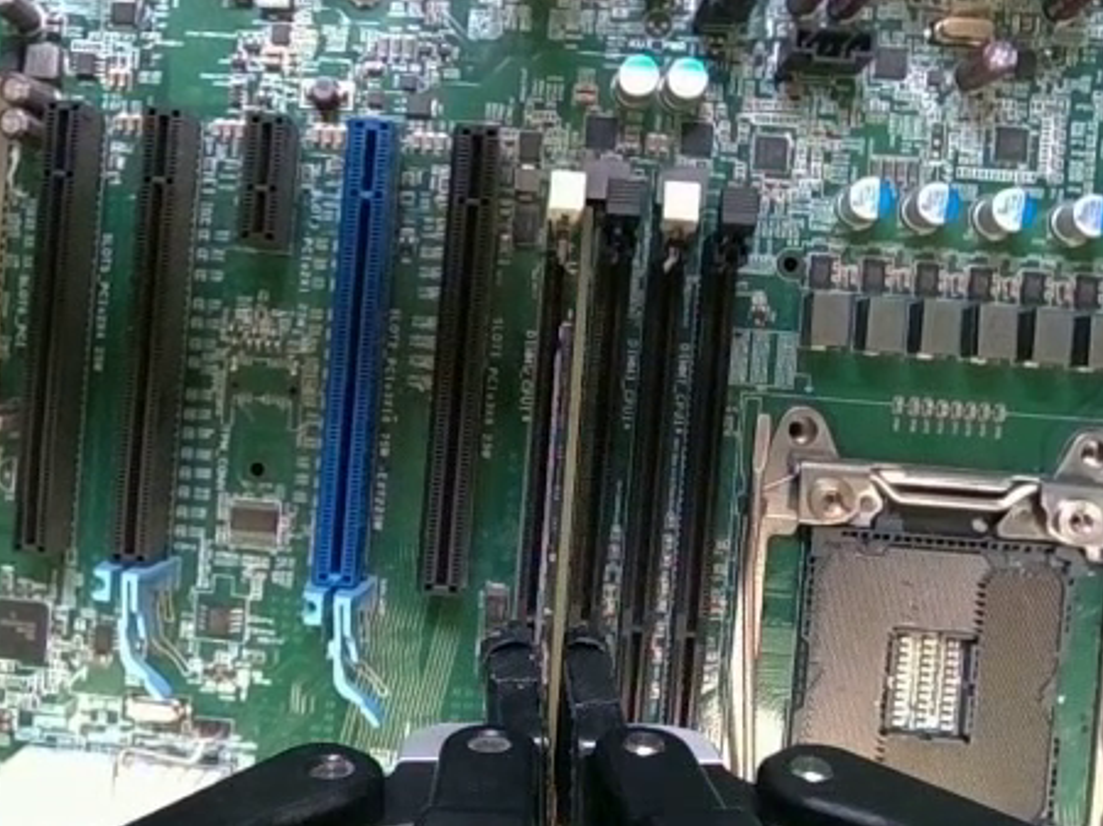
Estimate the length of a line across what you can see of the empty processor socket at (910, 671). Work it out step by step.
True span ~ 4.7 cm
Opposite edges: (808, 662), (1049, 685)
Span in the image = sqrt((1049 - 808)**2 + (685 - 662)**2) = 242 px
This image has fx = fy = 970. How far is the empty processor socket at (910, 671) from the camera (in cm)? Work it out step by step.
Distance from the camera = focal length * true span / span in the image = 970 * 4.7 / 242 = 18.8 cm
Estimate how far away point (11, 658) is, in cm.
19.9
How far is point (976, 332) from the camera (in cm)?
18.2
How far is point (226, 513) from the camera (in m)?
0.197
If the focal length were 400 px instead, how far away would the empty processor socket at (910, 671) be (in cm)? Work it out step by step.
Distance from the camera = focal length * true span / span in the image = 400 * 4.7 / 242 = 7.8 cm
